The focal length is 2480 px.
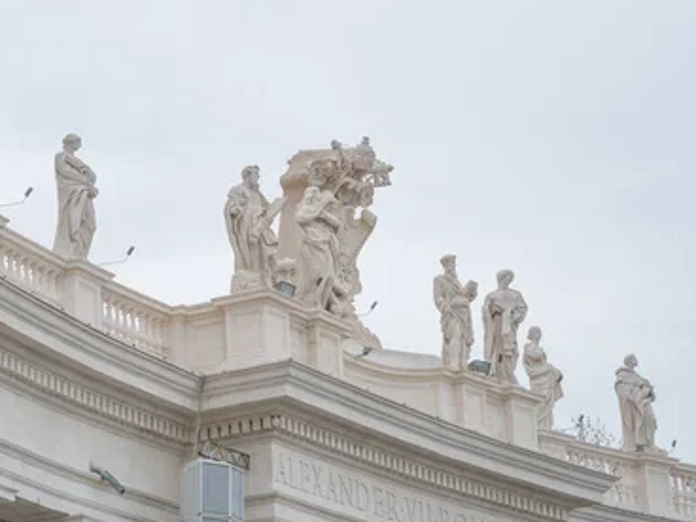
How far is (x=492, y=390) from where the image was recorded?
50476mm

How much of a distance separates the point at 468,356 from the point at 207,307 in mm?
7696

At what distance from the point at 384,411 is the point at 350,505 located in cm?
182

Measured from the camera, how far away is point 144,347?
4388 cm

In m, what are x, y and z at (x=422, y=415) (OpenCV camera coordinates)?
(1.38, 2.86, 45.88)

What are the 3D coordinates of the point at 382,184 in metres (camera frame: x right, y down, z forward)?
(0.73, -1.59, 51.46)

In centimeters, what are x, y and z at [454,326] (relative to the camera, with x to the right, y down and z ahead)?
(217, 132, 5025)

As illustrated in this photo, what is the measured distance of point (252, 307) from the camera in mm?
44442

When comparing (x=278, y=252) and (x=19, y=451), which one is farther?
(x=278, y=252)

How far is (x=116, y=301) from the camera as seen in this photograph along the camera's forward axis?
43.3m

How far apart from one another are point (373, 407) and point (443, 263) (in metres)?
7.09

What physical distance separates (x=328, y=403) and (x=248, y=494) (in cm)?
216

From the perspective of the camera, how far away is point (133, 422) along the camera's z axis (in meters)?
42.0

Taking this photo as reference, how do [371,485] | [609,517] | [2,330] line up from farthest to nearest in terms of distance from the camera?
[609,517] → [371,485] → [2,330]

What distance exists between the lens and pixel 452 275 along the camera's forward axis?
50968 mm

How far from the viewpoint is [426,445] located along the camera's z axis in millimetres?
46198

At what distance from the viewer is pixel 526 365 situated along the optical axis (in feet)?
187

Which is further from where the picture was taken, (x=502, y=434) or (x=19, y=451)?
(x=502, y=434)

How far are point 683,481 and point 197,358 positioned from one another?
17803 millimetres

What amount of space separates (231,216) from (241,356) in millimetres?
2907

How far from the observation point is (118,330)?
43226 mm

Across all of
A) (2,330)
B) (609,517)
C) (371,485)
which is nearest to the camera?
(2,330)
